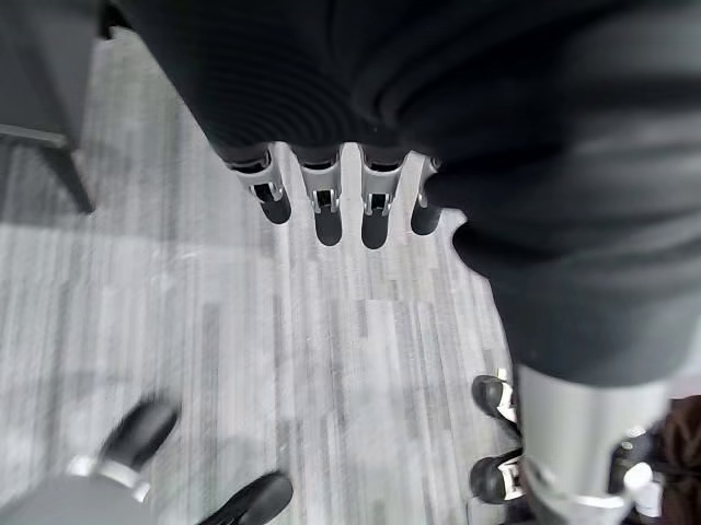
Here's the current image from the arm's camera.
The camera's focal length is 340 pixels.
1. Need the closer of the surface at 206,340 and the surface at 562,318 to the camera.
The surface at 562,318.
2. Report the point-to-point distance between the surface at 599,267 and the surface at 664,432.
87.6 cm.
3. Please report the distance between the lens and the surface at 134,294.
56.5 cm.
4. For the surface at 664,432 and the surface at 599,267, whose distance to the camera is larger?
The surface at 664,432.
